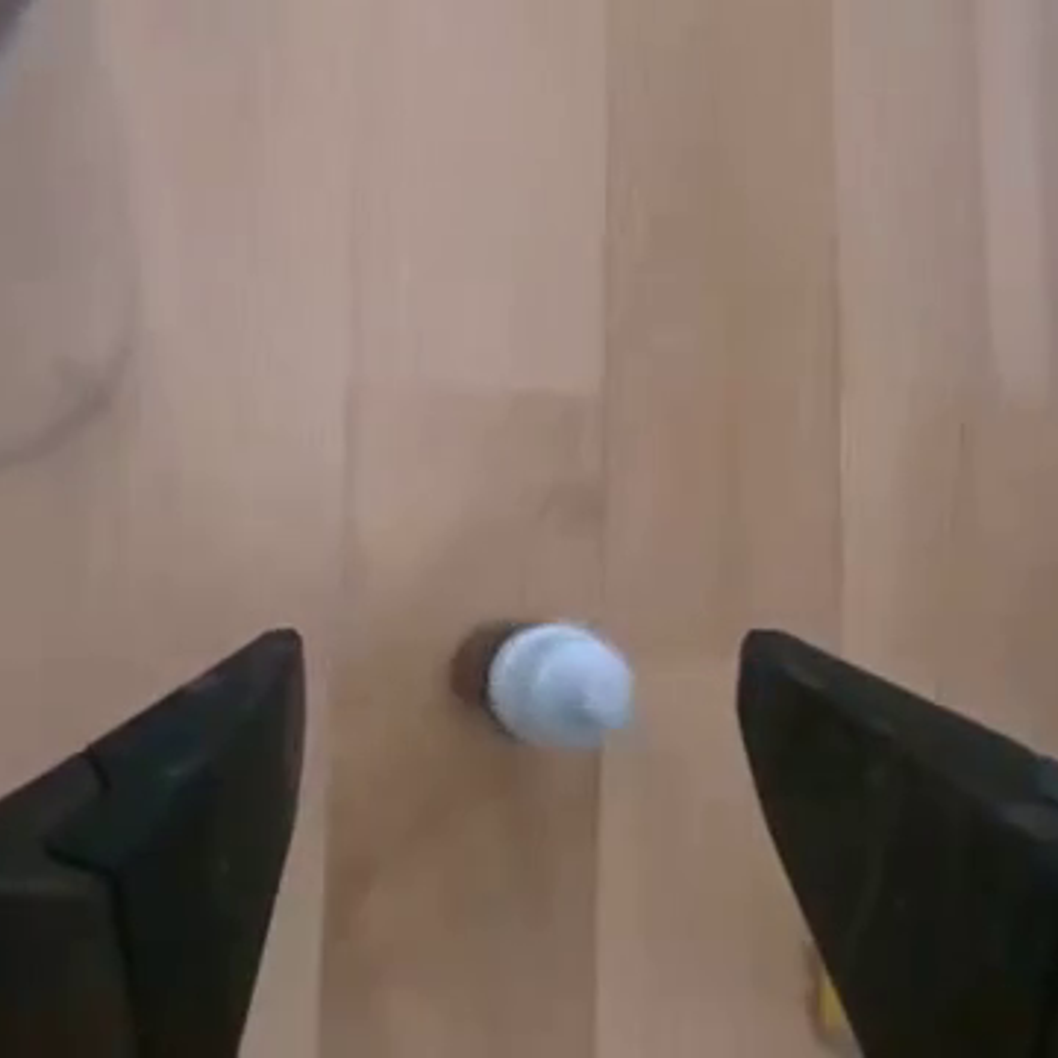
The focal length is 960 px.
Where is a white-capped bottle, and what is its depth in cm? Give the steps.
Pixel: (556, 683)
Opposite edges: (486, 686), (633, 686)
Apparent size = 633 - 486 = 147 px
Physical size ≈ 2.4 cm
Distance = focal length * physical size / apparent size = 960 * 2.4 / 147 = 15.7 cm
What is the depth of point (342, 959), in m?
0.158
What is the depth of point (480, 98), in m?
0.182
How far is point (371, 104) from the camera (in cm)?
17.9
